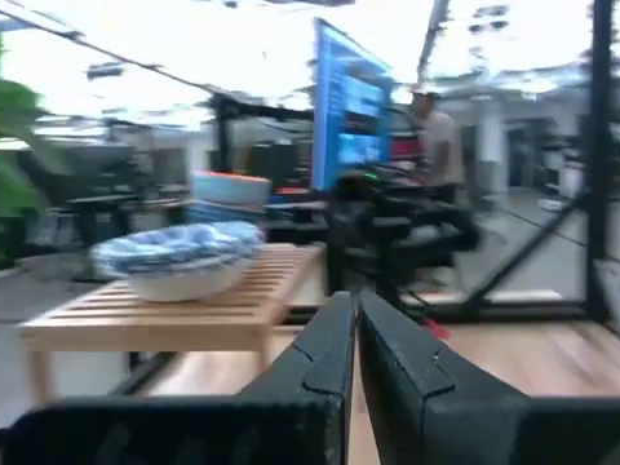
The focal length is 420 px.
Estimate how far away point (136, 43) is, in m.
4.088
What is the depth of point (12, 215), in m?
0.271
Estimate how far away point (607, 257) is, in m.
0.696
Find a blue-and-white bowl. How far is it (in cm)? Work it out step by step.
Location: (180, 262)
Edge pixels: (102, 271), (253, 256)
Size in pixels = sqrt((253 - 102)**2 + (271 - 256)**2) = 152 px
Real size ~ 15.3 cm
Depth = focal length * real size / size in pixels = 420 * 15.3 / 152 = 42.3 cm
